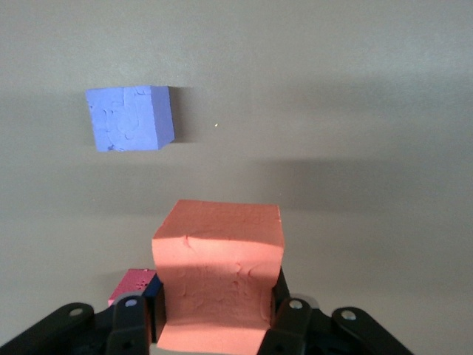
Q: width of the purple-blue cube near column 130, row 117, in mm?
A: Approx. 80 millimetres.
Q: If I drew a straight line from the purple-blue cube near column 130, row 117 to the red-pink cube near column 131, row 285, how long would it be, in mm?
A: Approx. 215 millimetres.
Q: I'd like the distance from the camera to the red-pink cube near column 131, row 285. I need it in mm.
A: Approx. 359 millimetres.
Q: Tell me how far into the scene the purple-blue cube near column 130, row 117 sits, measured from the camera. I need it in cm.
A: Approx. 26.3 centimetres.
